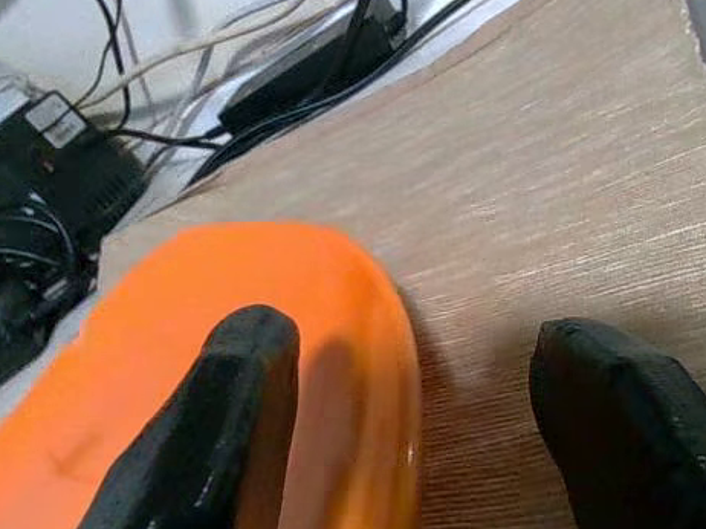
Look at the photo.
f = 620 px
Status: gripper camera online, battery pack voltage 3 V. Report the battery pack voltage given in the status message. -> The battery pack voltage is 3 V.
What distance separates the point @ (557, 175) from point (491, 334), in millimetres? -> Around 60 mm.
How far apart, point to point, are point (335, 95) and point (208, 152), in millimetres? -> Around 142 mm.
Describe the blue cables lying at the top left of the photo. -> The cables there aren't blue; they are black and whitish.
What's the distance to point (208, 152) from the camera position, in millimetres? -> Around 493 mm.
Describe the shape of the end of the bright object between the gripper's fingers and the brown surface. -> Smooth and rounded
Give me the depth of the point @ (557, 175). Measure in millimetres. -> Around 174 mm.
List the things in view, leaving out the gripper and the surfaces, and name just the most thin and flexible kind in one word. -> Cables
